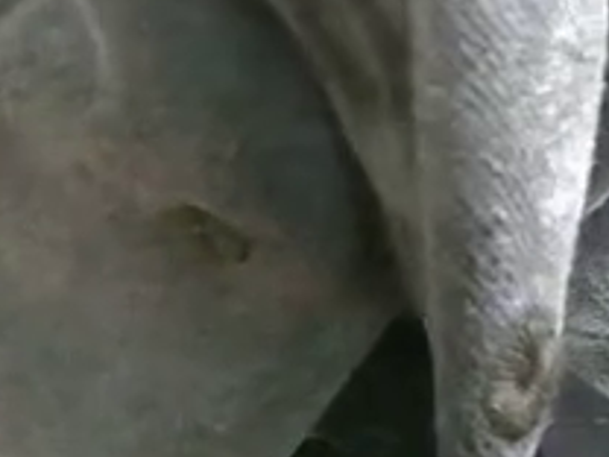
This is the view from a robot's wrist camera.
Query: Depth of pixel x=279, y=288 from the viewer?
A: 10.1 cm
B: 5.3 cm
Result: A
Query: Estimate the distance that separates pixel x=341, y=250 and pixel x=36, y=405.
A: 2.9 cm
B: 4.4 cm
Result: B
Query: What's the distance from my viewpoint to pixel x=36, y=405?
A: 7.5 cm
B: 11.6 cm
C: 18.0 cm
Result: B
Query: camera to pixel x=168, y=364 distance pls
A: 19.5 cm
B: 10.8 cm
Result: B
